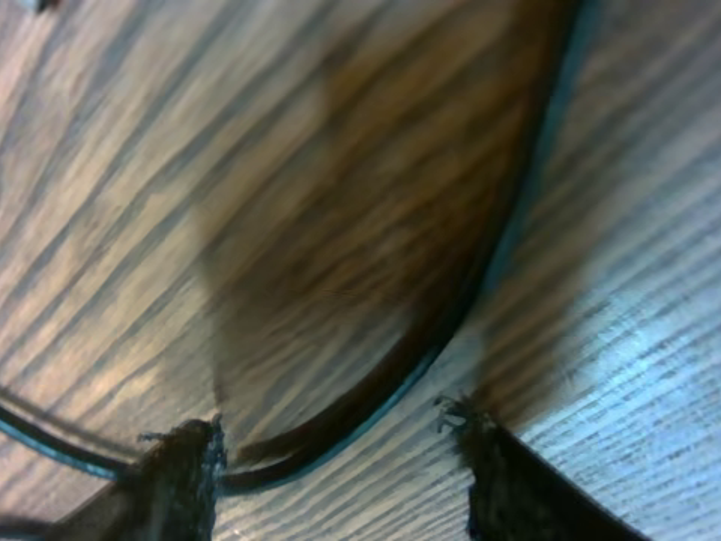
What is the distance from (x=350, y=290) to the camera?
0.281 ft

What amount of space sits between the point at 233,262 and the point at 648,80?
6.9cm

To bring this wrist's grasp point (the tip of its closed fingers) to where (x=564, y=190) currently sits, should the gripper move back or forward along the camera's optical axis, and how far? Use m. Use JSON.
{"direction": "back", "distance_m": 0.024}

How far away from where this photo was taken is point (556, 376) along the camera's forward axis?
86 millimetres

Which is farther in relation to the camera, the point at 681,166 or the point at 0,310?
the point at 0,310

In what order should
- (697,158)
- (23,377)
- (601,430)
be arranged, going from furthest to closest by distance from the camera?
(23,377), (601,430), (697,158)

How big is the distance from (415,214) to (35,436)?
0.113 meters

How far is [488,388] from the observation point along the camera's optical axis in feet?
0.295

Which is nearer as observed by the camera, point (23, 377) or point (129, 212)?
point (129, 212)

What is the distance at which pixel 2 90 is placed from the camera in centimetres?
8.0

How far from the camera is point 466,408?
0.093m

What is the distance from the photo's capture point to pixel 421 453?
0.101 metres

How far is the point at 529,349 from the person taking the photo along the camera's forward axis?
8.5cm

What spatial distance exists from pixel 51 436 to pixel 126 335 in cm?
4.5

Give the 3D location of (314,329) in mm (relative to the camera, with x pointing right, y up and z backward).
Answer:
(-9, -11, -91)

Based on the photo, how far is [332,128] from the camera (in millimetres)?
73

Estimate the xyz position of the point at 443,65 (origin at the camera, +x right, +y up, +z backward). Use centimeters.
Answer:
(1.1, 2.8, -6.6)

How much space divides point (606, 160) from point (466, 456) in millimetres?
62

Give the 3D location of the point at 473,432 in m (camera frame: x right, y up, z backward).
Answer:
(0.022, -0.031, -0.094)

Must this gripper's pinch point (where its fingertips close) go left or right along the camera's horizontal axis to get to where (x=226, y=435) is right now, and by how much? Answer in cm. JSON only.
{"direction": "left", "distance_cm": 2.9}

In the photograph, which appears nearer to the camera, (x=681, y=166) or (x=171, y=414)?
(x=681, y=166)

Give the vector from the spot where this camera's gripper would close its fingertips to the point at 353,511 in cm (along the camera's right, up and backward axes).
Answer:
(0.0, -2.2, -1.8)

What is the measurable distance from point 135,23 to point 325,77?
0.030 metres

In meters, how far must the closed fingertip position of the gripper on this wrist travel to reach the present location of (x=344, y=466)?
0.014

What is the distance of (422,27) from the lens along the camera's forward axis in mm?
65

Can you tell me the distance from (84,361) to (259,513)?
0.055 m

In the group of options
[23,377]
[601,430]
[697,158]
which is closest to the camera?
[697,158]
